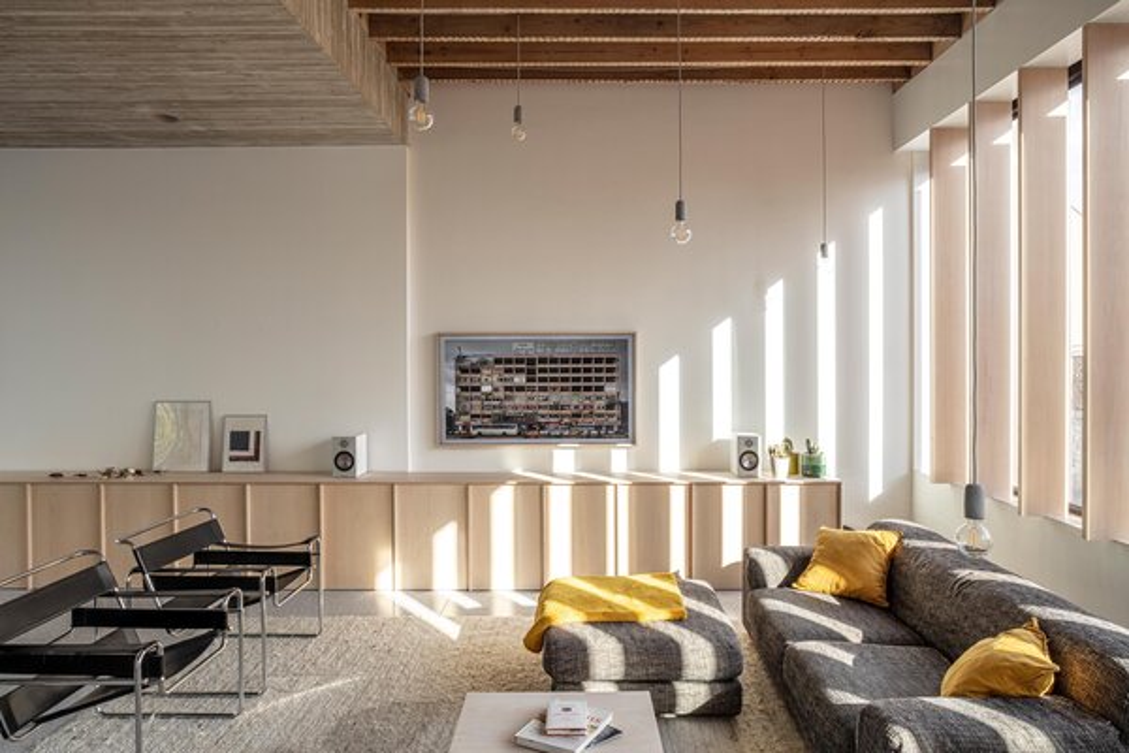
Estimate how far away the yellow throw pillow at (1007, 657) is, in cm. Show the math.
Endpoints: (940, 695), (1049, 650)
Actual span ≈ 39.0 cm
Span in the image = √((1049 - 940)² + (695 - 650)²) = 118 px
Focal length ≈ 930 px
Depth = focal length × actual span / span in the image = 930 × 39.0 / 118 = 307.4 cm
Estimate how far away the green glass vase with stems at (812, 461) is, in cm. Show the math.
Endpoints: (809, 438), (810, 478)
Actual span ≈ 28.1 cm
Span in the image = √((810 - 809)² + (478 - 438)²) = 40 px
Depth = focal length × actual span / span in the image = 930 × 28.1 / 40 = 653.3 cm
